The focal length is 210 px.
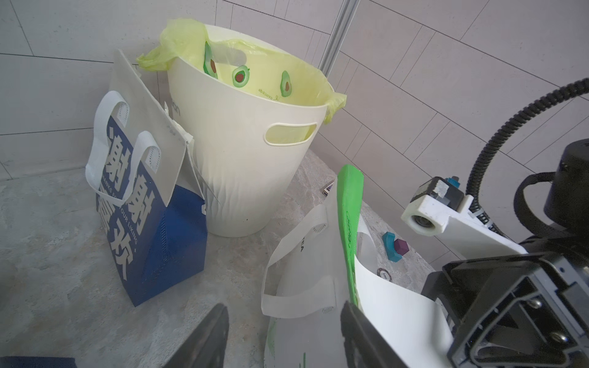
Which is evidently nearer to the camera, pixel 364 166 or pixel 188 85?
pixel 188 85

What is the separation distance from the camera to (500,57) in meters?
0.436

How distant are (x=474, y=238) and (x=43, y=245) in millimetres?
572

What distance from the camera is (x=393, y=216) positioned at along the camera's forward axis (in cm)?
69.5

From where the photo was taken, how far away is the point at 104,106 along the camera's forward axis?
24.9 centimetres

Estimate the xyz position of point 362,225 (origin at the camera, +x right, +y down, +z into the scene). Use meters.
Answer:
(0.085, 0.034, 0.229)

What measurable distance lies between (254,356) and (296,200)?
347 mm

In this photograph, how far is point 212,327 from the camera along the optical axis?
7.6 cm

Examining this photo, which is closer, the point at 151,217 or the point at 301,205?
the point at 151,217

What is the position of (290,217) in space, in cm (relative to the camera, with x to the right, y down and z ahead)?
(1.2, 5.9, 53.0)

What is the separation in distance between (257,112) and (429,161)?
55.3 centimetres

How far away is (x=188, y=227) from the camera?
0.280 meters

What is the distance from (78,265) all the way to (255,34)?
563mm

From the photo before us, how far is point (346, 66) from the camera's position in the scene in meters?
0.672

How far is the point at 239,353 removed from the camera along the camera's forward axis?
31.6 centimetres

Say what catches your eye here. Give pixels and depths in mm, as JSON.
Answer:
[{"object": "blue bag", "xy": [166, 248], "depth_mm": 269}]

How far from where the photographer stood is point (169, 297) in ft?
1.090

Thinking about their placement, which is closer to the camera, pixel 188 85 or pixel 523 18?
pixel 188 85
